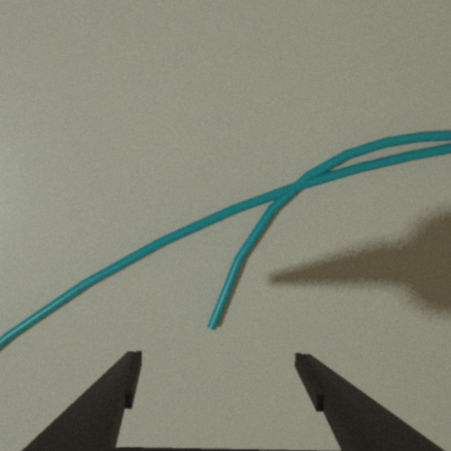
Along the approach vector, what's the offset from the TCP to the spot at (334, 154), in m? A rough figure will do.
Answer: 0.07 meters
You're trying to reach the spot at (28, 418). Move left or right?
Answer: Left
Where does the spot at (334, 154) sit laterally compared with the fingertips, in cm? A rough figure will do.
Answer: Right by 6 centimeters
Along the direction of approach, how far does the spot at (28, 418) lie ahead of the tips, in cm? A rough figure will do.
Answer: 7 centimeters
